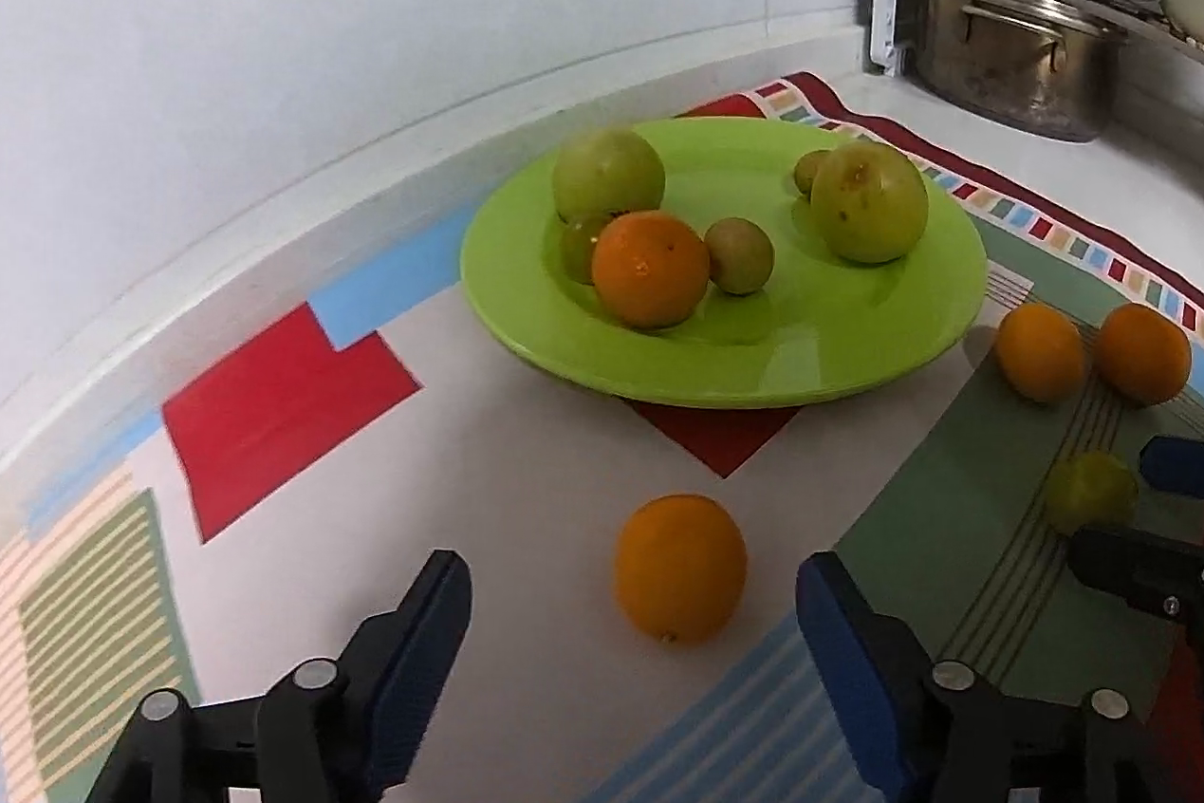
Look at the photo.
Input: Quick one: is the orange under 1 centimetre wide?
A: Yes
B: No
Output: B
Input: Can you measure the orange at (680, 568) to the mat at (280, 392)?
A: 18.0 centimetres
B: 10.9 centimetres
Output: A
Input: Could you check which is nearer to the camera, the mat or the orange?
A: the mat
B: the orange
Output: B
